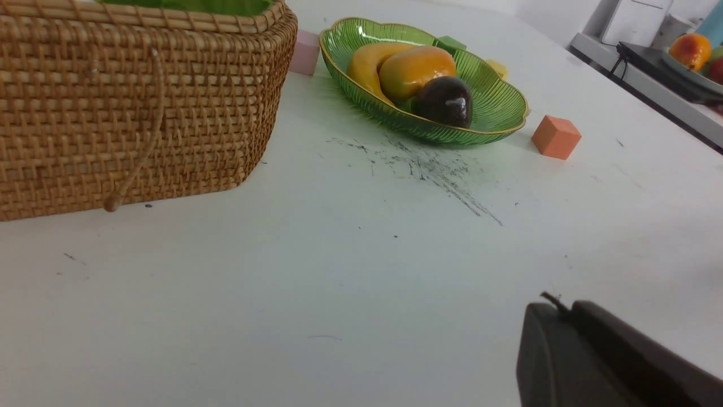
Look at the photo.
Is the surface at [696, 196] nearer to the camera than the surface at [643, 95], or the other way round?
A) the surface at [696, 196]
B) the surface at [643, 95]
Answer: A
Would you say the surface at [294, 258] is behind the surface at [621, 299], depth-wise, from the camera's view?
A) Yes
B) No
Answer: B
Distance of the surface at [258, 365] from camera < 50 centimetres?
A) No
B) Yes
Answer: B
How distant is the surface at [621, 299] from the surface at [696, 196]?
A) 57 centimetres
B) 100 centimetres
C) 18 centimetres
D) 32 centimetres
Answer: D
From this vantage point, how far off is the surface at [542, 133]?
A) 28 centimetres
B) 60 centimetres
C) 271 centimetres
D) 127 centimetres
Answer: B
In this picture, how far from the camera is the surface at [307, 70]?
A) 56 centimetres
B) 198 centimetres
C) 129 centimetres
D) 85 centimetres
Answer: A
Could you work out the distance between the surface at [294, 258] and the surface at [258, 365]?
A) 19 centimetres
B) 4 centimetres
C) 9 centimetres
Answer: C
